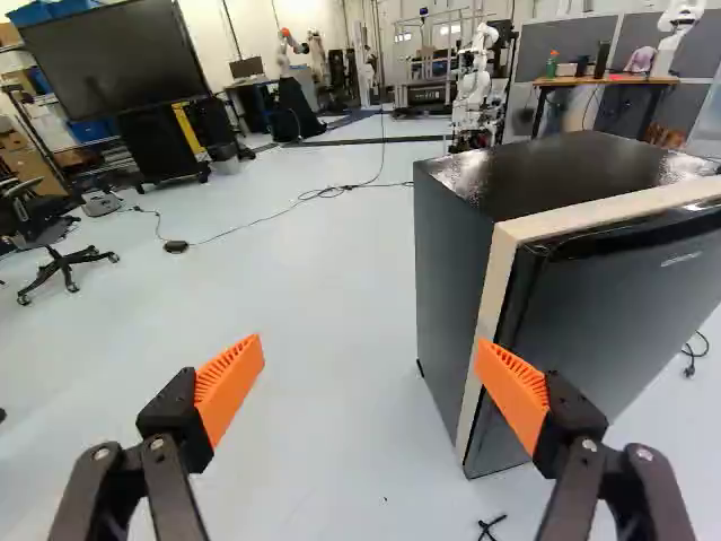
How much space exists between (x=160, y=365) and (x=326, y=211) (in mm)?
1595

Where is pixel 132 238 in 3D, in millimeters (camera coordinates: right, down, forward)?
(-1993, -273, 2441)

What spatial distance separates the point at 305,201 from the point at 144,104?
186.9cm

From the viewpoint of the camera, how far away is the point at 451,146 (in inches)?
111.95

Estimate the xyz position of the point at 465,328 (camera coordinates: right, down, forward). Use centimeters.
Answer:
(21.2, 11.6, 52.8)

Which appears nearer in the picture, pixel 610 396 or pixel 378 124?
pixel 610 396

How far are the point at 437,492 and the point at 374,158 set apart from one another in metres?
3.543

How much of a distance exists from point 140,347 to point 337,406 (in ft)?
3.496

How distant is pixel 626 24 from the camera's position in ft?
7.205

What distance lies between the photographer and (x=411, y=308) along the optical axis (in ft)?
4.242

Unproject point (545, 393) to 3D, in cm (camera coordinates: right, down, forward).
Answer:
(8.5, 5.7, 11.7)

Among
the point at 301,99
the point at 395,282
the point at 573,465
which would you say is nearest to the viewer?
the point at 573,465

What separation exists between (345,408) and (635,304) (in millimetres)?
845

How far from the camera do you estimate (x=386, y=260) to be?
1.655 metres

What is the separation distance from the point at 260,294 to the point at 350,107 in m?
7.260

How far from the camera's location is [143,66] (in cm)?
259.0

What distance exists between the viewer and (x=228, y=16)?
4.963 m

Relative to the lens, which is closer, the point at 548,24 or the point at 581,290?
the point at 581,290

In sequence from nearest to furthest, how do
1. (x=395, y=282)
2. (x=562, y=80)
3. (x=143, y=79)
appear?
(x=395, y=282) < (x=562, y=80) < (x=143, y=79)

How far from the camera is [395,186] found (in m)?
2.651

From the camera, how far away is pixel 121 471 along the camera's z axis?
100mm

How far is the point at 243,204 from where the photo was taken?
9.137 ft

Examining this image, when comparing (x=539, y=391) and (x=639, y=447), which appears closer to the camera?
(x=639, y=447)
